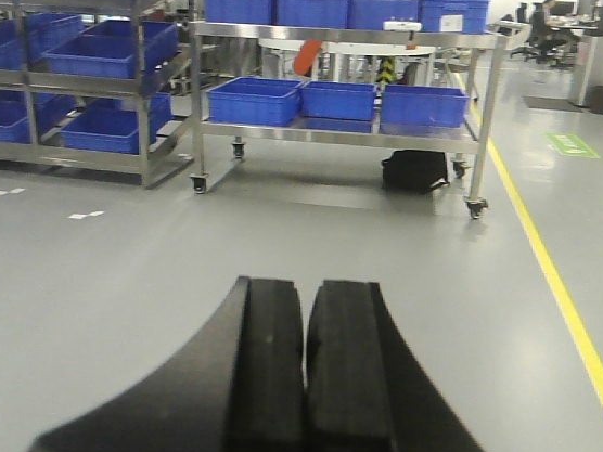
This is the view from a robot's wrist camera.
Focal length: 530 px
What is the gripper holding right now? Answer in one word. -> Nothing
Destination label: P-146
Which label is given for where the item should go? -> The item should go to P-146.
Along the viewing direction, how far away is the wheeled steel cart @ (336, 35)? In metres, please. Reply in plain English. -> The wheeled steel cart @ (336, 35) has a depth from the camera of 2.4 metres.
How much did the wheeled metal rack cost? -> The photo can't show what the rack cost, so I can't tell.
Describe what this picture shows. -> A dark gripper points out over a smooth grey floor toward metal racks holding blue bins, with a black item under one rack and a yellow line on the floor to the right.
